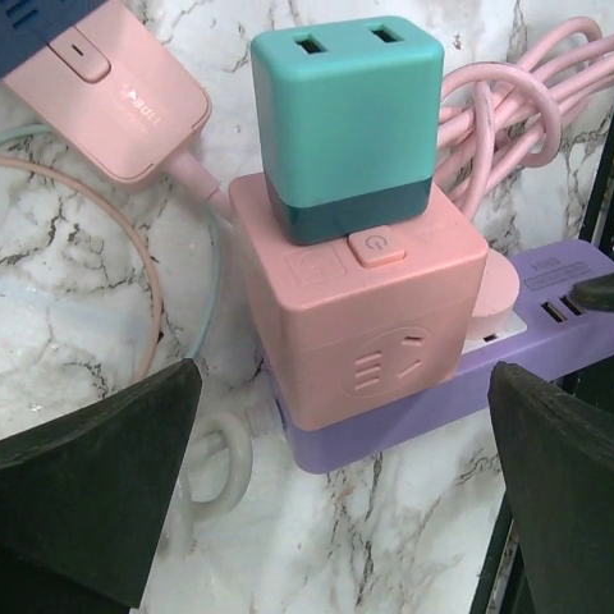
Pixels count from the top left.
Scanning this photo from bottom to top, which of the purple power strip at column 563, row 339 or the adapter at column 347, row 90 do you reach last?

The adapter

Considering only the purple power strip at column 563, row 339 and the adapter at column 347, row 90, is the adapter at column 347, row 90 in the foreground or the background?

The foreground

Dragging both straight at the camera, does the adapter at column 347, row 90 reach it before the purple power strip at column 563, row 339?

Yes

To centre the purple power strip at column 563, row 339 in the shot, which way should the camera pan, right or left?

Right

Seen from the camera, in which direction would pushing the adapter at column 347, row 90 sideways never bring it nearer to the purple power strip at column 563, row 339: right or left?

Left

